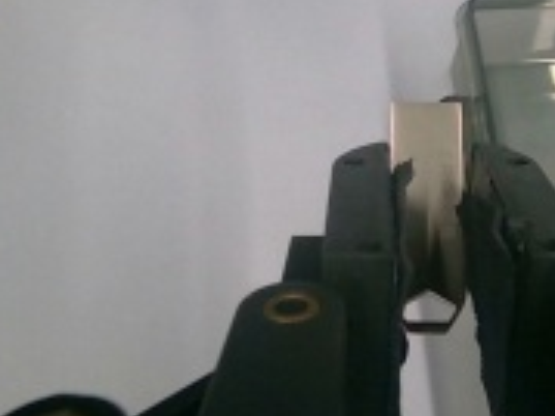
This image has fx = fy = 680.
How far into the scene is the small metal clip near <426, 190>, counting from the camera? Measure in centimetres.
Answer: I'd say 9.9cm.
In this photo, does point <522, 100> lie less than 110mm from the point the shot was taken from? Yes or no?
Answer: No.
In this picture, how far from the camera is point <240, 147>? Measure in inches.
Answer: That's 8.6in.
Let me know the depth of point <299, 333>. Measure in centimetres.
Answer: About 6.6cm from the camera.
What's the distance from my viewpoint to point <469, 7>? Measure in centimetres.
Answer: Close to 18.1cm.
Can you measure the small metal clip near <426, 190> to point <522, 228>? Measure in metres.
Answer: 0.023m
